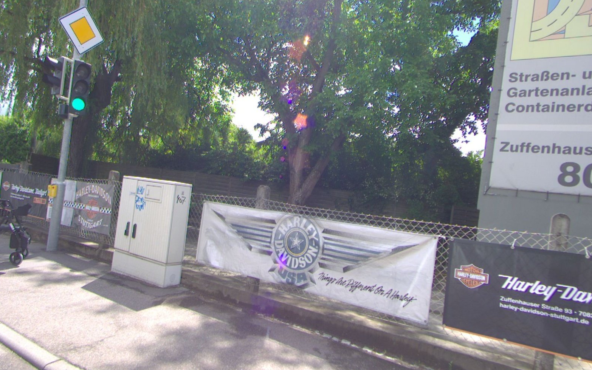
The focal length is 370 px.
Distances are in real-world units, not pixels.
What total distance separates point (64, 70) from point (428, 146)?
1363 centimetres

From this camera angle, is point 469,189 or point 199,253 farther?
point 469,189

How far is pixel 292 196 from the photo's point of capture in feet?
48.6

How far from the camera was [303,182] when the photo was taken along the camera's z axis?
1484 centimetres

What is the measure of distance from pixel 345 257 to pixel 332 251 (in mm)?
177

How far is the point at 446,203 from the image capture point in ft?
53.5

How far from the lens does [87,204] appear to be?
20.7 ft

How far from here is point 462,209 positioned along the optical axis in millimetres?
14178

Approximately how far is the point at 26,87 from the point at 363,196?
13622 mm

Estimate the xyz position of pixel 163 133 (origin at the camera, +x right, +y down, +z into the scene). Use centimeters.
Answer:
(-567, -211, 1568)

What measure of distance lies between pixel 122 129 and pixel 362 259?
58.0 ft

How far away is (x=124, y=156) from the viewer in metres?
18.1

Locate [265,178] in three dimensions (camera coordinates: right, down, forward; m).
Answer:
(-1.38, -0.24, 16.43)

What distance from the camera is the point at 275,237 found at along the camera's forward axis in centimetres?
440

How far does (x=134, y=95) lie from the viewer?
16.4 m

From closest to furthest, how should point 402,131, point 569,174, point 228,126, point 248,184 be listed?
point 569,174 < point 402,131 < point 248,184 < point 228,126

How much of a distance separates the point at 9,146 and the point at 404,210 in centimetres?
2926

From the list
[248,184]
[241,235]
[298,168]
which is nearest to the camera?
[241,235]

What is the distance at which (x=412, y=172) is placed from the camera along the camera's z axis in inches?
636

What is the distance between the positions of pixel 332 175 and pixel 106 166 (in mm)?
11241

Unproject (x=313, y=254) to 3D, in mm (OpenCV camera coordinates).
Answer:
(188, 742, 4141)

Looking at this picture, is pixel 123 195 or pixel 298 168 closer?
pixel 123 195

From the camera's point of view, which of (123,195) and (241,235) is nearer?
(241,235)
